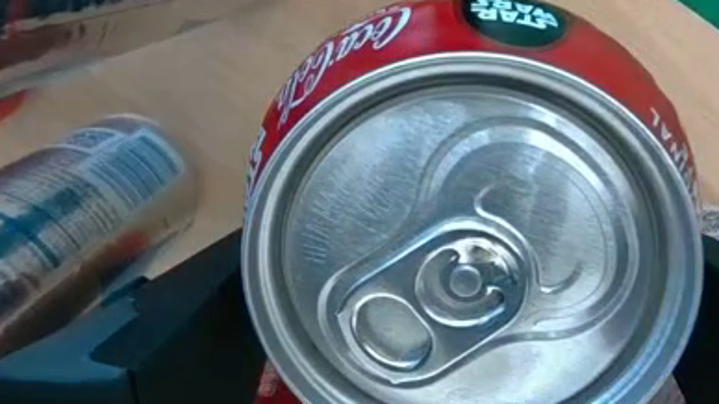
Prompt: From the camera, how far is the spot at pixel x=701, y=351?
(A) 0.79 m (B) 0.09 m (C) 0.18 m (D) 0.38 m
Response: B

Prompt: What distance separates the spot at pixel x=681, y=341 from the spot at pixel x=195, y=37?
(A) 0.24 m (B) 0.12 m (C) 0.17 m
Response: C

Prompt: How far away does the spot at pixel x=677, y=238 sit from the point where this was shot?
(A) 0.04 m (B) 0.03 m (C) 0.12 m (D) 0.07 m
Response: D

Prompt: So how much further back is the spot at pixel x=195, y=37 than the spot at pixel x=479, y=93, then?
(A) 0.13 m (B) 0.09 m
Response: A

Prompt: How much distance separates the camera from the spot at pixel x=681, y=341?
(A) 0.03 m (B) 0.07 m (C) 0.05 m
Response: B

